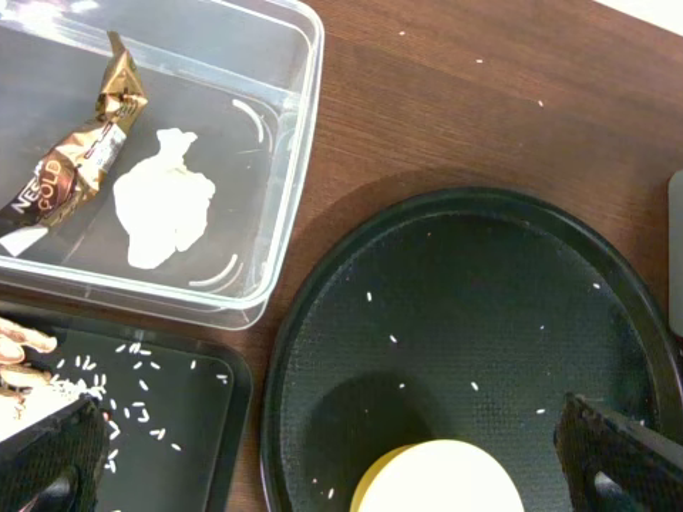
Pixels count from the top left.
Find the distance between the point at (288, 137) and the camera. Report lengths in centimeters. 35.5 centimeters.
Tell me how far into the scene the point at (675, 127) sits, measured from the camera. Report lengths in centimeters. 49.3 centimeters.
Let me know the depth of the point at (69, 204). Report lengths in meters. 0.288 meters.
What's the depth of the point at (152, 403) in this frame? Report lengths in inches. 11.9 inches.
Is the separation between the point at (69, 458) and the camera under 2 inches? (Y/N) N.
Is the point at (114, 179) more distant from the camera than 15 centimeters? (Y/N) Y.
